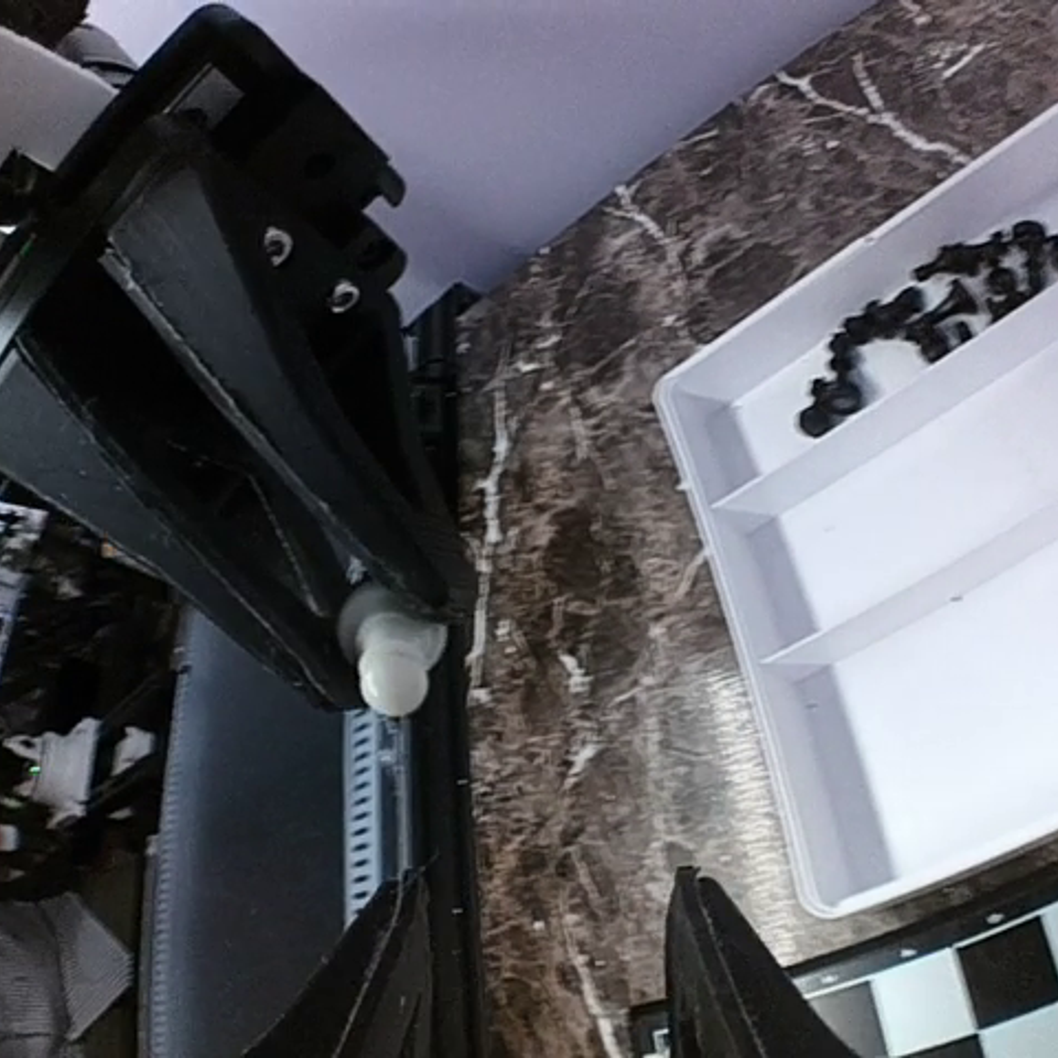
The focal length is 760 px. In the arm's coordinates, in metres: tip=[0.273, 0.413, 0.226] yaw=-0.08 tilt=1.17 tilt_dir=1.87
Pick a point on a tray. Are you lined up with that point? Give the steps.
Tray: pixel (995, 589)
Going straight down, the gripper lands at: (929, 910)
Offset right in the image ≈ 0.048 m
Offset up in the image ≈ 0.114 m
Image right, in the arm's axes = (cos(yaw), sin(yaw)) = (cos(-0.08), sin(-0.08)) = (0.997, -0.080)
Image up, in the arm's axes = (-sin(yaw), cos(yaw)) = (0.080, 0.997)
Move = offset right × image right + offset up × image up = 0.048 × (0.997, -0.080) + 0.114 × (0.080, 0.997) = (0.057, 0.110) m
Target = tip + move = (0.273, 0.413) + (0.057, 0.110) = (0.330, 0.523) m
Length of the move = √(0.057² + 0.110²) = 0.124 m
Lined up (within 0.02 m)? 0.124 ≥ 0.02, so no
